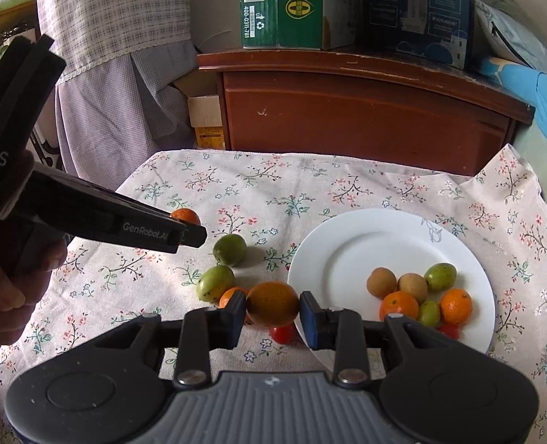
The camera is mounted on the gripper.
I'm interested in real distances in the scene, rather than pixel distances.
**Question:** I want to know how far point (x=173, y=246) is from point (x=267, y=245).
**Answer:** ~6.0 inches.

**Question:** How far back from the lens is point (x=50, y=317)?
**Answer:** ~8.0 inches.

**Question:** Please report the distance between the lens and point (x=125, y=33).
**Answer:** ~15.7 inches.

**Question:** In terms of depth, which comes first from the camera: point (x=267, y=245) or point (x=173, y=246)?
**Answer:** Point (x=173, y=246).

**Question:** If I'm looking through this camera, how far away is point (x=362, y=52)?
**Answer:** ~12.4 inches.

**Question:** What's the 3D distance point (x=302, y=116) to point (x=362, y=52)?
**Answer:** ~5.2 inches.

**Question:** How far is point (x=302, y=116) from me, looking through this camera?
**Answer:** ~14.6 inches.

